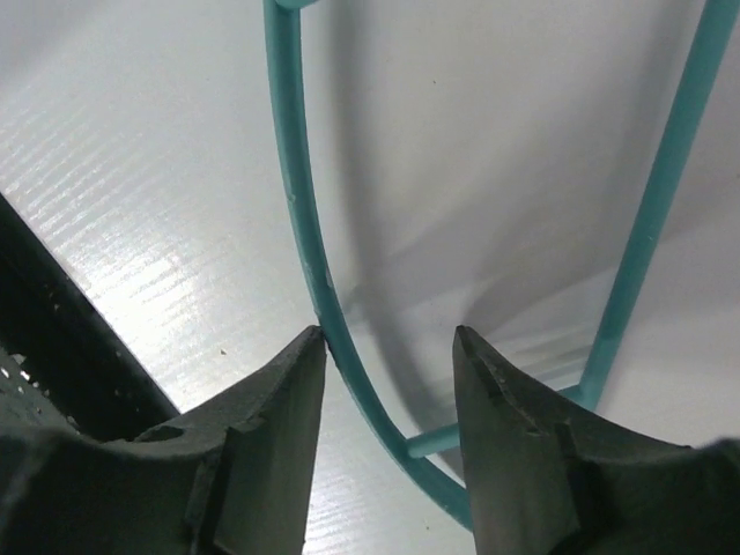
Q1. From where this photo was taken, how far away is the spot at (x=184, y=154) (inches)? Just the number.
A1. 5.6

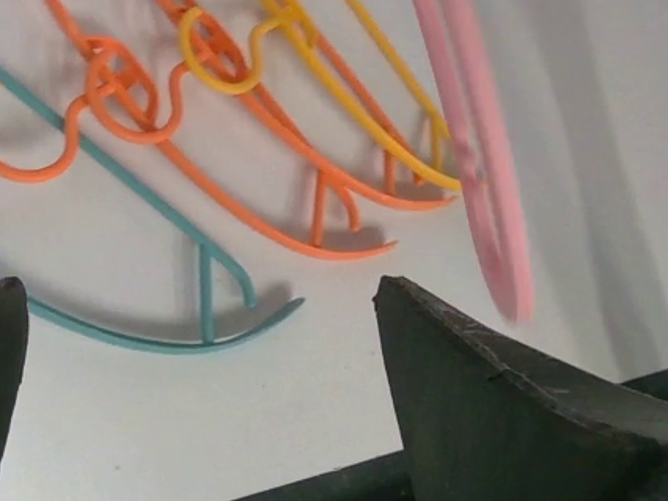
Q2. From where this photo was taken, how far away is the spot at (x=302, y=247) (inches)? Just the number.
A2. 16.6

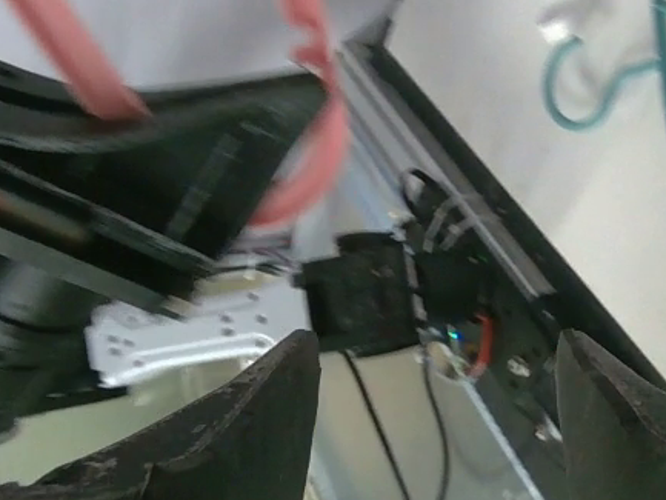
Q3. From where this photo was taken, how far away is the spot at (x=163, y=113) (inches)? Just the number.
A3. 9.6

